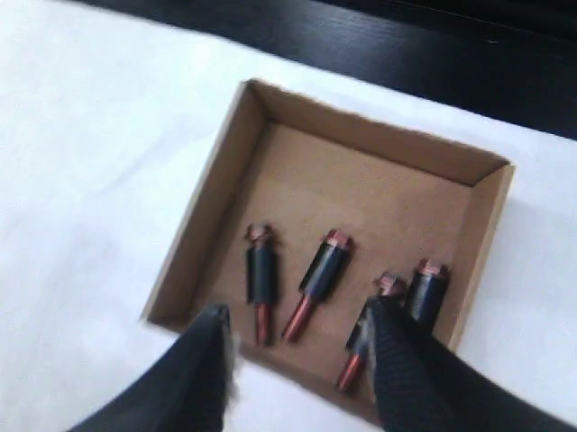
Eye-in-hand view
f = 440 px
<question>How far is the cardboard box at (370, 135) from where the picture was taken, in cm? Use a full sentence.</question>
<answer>The z-distance from the camera to the cardboard box at (370, 135) is 24.1 centimeters.</answer>
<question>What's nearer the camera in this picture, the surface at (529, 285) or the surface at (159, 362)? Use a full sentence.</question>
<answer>Of the surface at (529, 285) and the surface at (159, 362), the one in front from the camera's view is the surface at (159, 362).</answer>
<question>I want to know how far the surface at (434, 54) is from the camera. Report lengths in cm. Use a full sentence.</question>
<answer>Along the camera's viewing axis, the surface at (434, 54) is 26.8 centimeters out.</answer>
